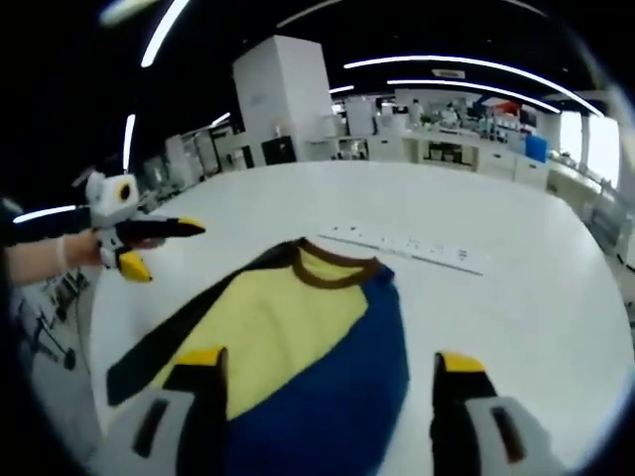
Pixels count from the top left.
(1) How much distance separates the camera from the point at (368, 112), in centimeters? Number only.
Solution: 185.1
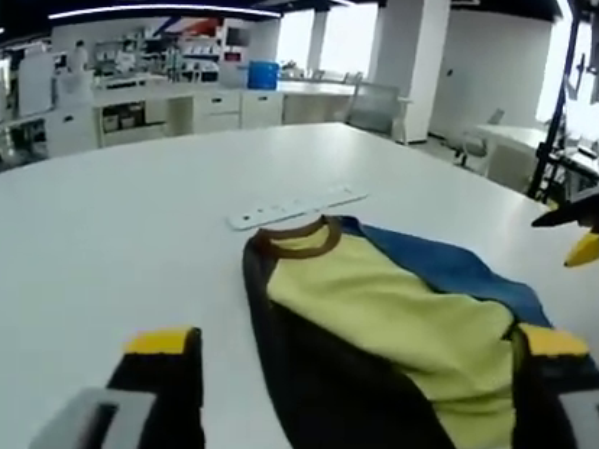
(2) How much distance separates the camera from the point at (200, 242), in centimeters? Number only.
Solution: 43.0
